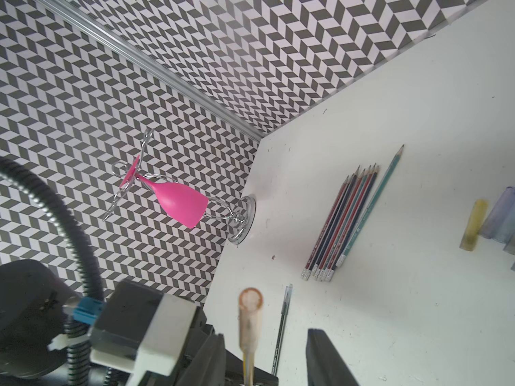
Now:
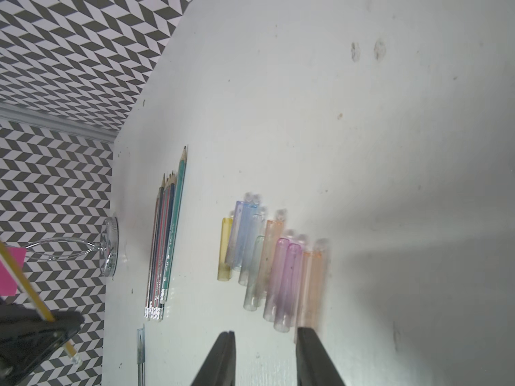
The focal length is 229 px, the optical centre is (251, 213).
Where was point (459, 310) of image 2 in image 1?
out of view
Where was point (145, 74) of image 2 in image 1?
[330, 89]
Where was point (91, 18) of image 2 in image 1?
[322, 40]
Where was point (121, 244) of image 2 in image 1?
[259, 220]
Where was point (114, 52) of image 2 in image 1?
[319, 67]
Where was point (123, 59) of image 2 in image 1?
[321, 74]
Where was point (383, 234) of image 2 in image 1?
out of view
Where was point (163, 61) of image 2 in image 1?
[367, 79]
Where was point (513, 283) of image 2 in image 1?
out of view
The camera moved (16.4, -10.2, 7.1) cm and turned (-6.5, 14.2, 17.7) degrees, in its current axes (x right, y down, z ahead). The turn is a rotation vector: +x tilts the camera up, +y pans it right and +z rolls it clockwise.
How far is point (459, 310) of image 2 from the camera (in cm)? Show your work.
Same point in image 1: out of view, so can't triangulate
Depth: about 7.9 cm
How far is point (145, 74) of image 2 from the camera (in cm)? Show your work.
Same point in image 1: (330, 89)
Lens distortion: small, but non-square pixels can throw off triangulation
Depth: about 45.6 cm
